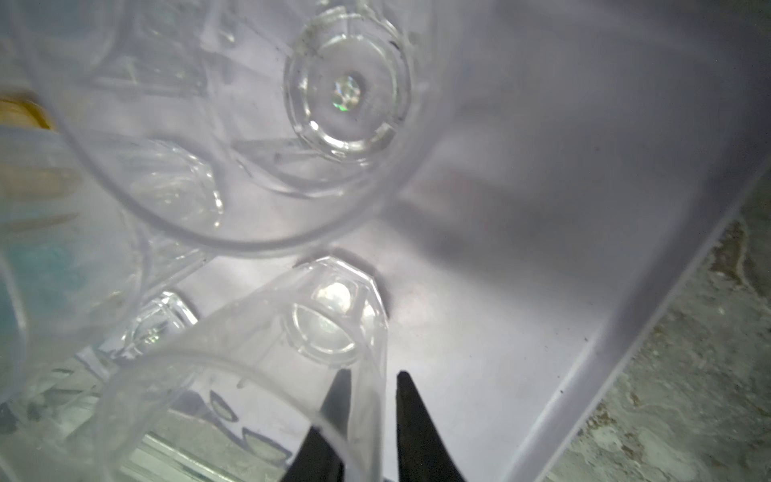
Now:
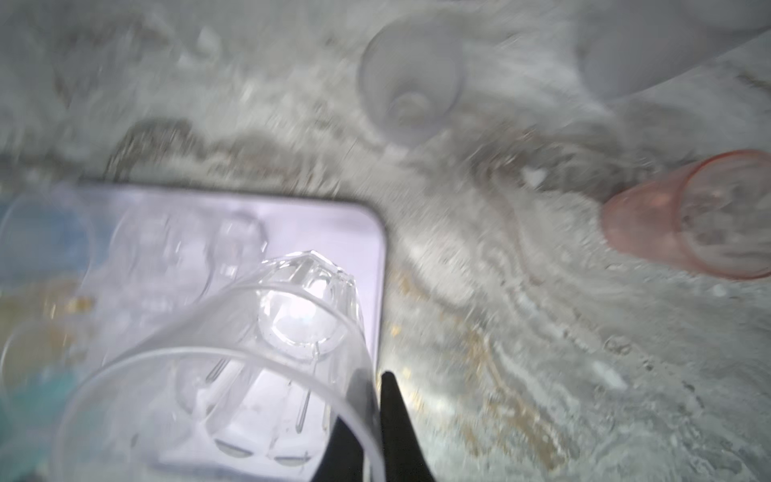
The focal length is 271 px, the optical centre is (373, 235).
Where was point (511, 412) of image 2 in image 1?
out of view
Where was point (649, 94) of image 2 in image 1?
out of view
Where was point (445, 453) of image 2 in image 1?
out of view
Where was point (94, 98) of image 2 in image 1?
out of view
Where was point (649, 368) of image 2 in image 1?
out of view
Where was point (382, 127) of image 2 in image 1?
out of view
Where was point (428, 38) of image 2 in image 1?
out of view
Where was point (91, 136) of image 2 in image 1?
out of view
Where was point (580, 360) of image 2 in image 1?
out of view
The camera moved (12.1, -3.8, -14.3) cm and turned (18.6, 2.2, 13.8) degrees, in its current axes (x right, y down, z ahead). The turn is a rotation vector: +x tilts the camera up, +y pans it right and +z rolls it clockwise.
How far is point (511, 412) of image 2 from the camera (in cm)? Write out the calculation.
Match in image 1: out of view, so can't triangulate
Estimated depth ≈ 25.0 cm
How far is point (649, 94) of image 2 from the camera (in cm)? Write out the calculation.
Match in image 1: out of view, so can't triangulate
Estimated depth ≈ 24.5 cm
